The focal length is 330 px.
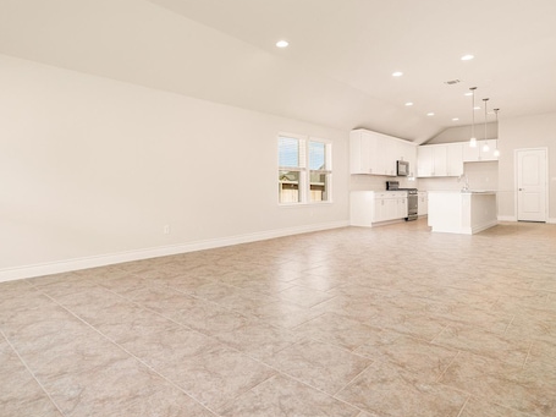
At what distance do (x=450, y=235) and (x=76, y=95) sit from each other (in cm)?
749

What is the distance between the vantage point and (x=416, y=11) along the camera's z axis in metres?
3.96

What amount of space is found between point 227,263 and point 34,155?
2.84m

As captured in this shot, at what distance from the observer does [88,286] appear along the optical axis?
3572 mm

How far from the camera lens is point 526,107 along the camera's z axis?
914 cm

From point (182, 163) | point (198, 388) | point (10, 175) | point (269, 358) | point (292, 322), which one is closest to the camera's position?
point (198, 388)

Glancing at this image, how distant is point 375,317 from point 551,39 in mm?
4995

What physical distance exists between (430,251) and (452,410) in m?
4.36

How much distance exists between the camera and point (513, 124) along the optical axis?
10.5 meters

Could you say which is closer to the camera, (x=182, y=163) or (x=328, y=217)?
(x=182, y=163)

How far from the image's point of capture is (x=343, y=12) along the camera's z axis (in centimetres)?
391

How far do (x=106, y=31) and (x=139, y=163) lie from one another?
6.07 feet

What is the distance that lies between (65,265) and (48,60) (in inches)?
103

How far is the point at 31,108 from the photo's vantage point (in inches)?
152

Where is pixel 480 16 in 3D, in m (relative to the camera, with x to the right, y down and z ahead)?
(2.43, -2.33, 4.15)

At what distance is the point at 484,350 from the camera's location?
2266mm

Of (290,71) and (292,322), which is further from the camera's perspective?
(290,71)

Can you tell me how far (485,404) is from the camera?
170cm

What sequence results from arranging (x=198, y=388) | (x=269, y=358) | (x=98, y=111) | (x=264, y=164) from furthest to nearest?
(x=264, y=164)
(x=98, y=111)
(x=269, y=358)
(x=198, y=388)

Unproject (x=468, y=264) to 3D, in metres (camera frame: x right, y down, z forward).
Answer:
(2.51, 0.74, 4.70)

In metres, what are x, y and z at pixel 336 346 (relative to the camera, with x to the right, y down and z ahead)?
(0.37, 0.90, 2.28)

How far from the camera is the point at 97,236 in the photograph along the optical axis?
4.52 m

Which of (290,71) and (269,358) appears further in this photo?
(290,71)
